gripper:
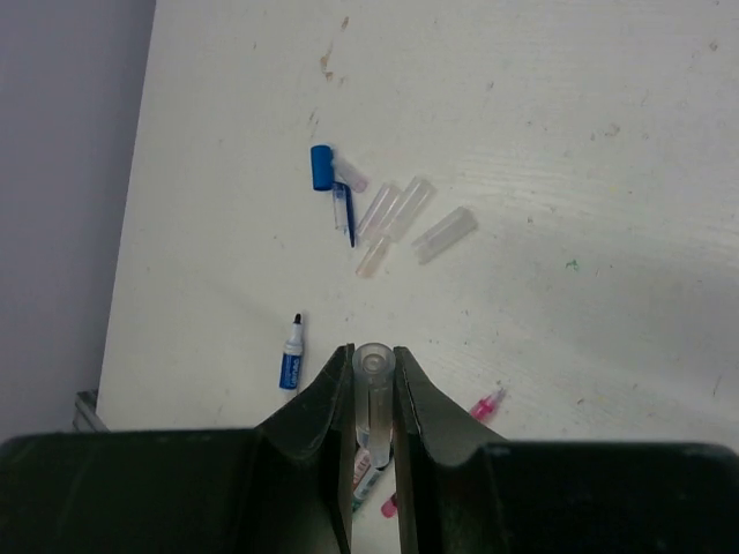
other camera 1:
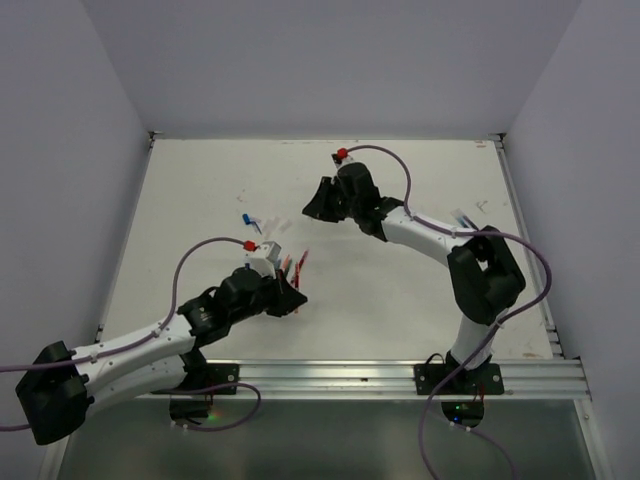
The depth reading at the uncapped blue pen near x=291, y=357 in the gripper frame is 34.6 cm.
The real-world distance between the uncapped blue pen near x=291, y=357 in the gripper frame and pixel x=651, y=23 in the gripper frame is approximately 29.6 cm.
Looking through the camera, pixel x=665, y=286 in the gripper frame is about 20.7 cm away.
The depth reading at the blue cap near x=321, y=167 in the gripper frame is 32.6 cm.
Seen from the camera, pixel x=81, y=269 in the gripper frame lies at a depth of 57.2 cm.
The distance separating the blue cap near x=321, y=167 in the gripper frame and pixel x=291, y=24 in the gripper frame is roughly 13.6 cm.
